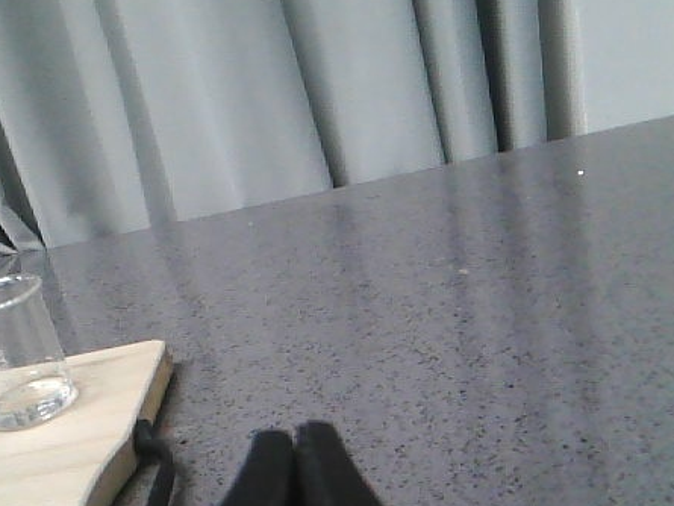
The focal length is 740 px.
Prompt: Find the real distance, not the image one, between the surface at (321, 458) and the surface at (639, 323).
Response: about 288 mm

Prompt: How far is the surface at (108, 218) from where the picture was taken?
Response: about 739 mm

Prompt: Compare the depth of the surface at (321, 458) and the surface at (5, 309). Which is farther?
Response: the surface at (5, 309)

Prompt: What's the distance between the surface at (8, 88) and the surface at (5, 309)?
Response: about 413 mm

Prompt: How far apart, point to point, are the surface at (108, 218) and the surface at (168, 476)?
Response: about 495 mm

Prompt: What is the depth value of the surface at (61, 109)?
Response: about 698 mm

Prompt: How far into the scene is the surface at (8, 88), counting from the camera?
Response: about 667 mm

Prompt: between the surface at (639, 323) and the surface at (168, 476) which is further from camera
Response: the surface at (639, 323)

